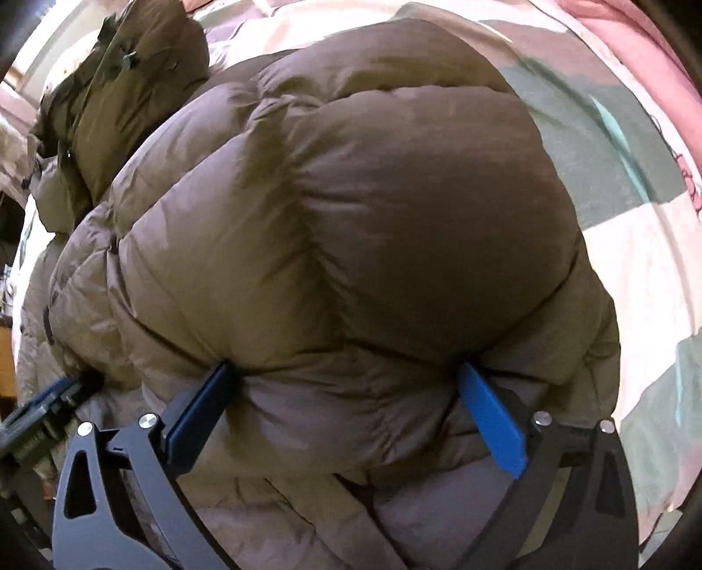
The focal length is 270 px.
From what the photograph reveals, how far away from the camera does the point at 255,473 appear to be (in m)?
0.10

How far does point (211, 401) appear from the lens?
0.276ft

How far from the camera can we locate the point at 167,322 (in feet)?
0.32

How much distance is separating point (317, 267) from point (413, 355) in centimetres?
4.6

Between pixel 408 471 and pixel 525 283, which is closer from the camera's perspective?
pixel 525 283

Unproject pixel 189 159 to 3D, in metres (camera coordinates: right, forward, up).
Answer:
(-0.066, 0.090, 0.054)

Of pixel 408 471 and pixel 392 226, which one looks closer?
pixel 392 226

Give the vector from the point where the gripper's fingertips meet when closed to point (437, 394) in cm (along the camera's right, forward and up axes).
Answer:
(3.5, -3.0, -0.7)

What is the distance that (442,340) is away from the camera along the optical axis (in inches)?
3.60

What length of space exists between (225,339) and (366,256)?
0.06m

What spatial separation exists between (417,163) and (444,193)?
1.2 cm

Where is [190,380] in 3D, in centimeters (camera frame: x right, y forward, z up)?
(-7.0, 10.1, -4.2)

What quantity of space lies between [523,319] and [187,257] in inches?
5.15

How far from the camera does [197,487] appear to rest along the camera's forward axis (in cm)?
11.7

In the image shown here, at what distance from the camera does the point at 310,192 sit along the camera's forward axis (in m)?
0.08

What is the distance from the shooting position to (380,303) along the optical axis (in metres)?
0.09

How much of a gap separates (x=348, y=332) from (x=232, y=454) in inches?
3.20

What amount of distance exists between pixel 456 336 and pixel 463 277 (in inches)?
0.89

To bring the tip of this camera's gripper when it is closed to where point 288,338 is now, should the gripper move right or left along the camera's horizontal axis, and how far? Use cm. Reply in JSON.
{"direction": "left", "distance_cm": 2.2}

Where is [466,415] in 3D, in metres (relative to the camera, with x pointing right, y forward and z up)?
(0.052, 0.100, -0.056)

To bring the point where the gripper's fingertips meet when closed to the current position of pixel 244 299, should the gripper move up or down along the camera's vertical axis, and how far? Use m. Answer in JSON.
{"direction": "up", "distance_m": 0.032}

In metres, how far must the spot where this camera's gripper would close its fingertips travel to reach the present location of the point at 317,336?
0.04

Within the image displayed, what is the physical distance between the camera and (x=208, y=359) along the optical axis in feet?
0.33

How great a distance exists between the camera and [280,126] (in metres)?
0.08
